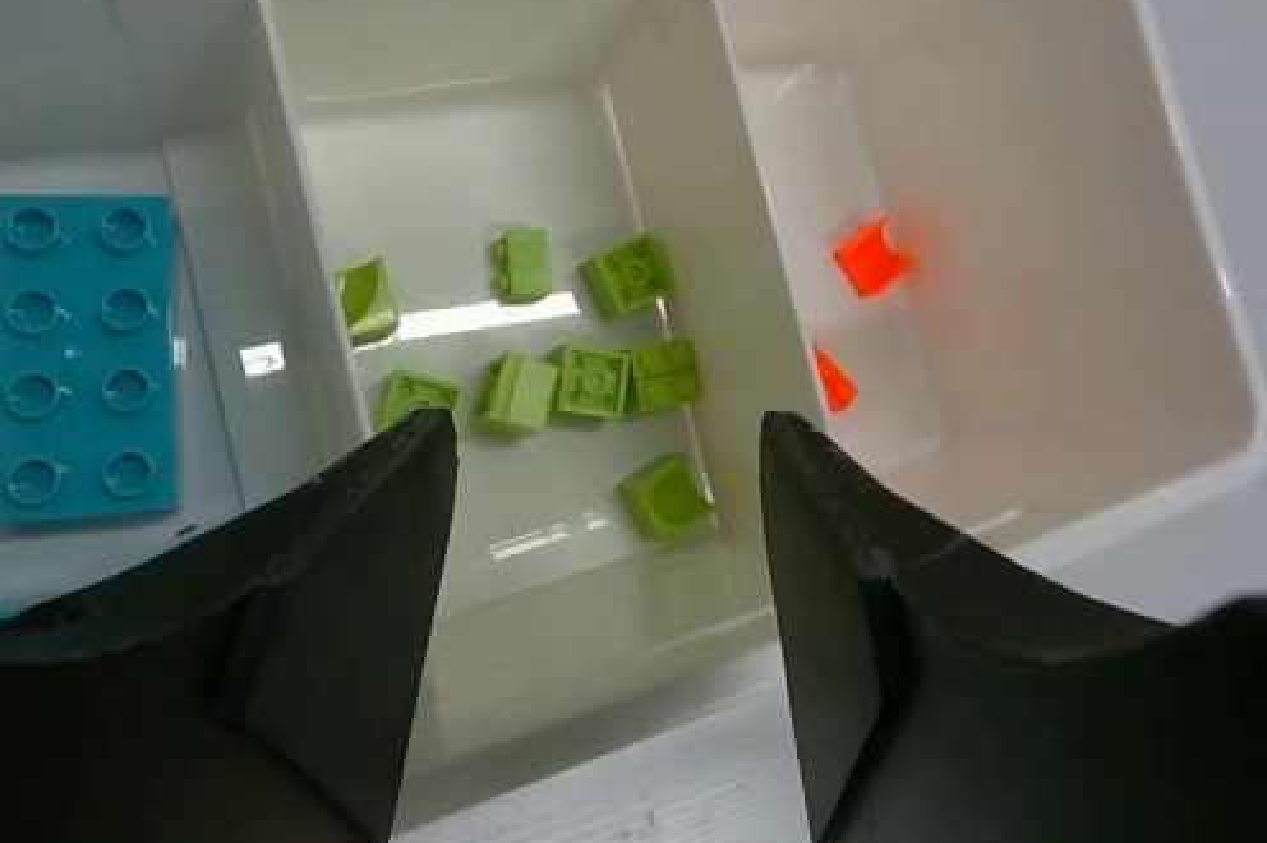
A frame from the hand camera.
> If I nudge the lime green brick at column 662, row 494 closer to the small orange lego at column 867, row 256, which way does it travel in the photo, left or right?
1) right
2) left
1) right
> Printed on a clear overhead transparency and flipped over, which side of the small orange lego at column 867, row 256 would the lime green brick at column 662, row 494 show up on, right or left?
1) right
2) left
1) right
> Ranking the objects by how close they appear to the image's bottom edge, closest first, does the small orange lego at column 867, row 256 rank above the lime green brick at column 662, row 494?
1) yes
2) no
2) no
